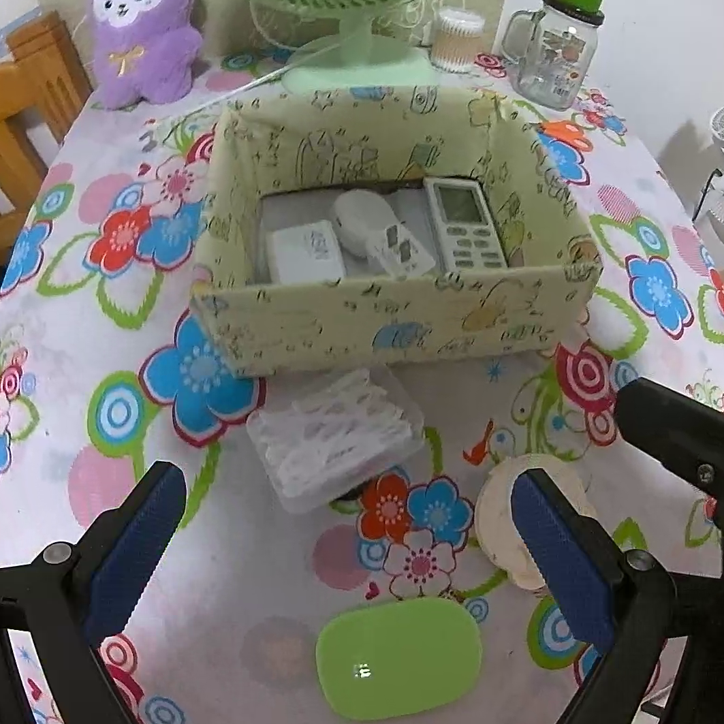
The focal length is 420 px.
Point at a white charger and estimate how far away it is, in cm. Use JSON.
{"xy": [304, 255], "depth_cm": 25.1}
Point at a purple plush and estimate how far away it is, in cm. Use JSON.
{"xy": [144, 17], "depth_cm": 29.3}
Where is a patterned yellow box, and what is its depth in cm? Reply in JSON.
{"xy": [396, 323], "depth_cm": 20.0}
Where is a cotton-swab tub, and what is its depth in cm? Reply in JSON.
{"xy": [458, 40], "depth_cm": 37.7}
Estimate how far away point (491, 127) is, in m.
0.26
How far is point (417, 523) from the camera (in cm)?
22.3
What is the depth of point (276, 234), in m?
0.26
